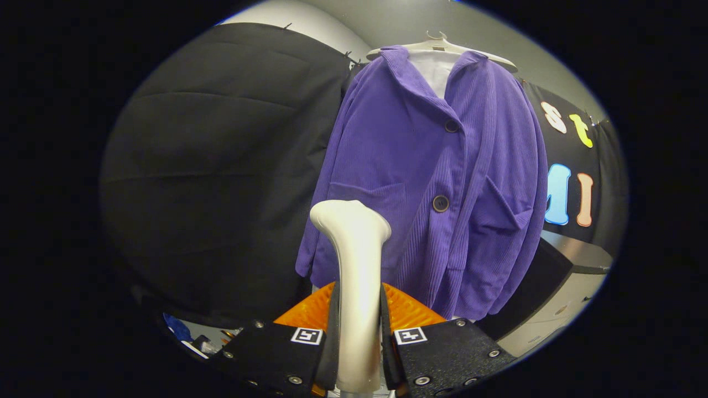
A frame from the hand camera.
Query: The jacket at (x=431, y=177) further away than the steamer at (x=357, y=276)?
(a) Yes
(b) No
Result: a
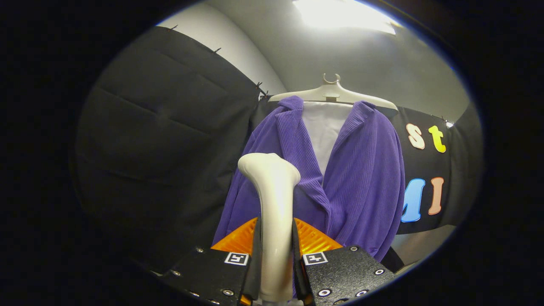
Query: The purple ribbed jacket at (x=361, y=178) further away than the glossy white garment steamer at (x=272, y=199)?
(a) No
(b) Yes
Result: b
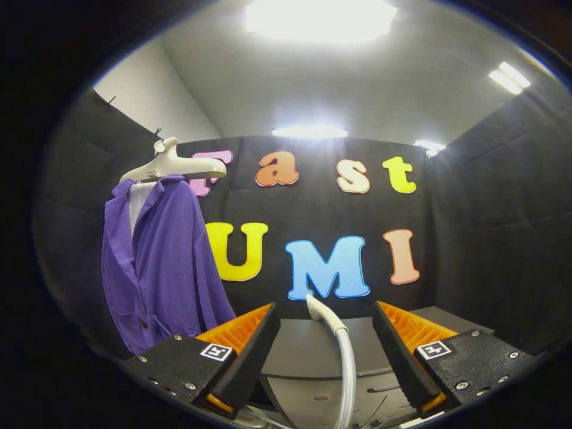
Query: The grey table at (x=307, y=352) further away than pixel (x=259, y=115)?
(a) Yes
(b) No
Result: b
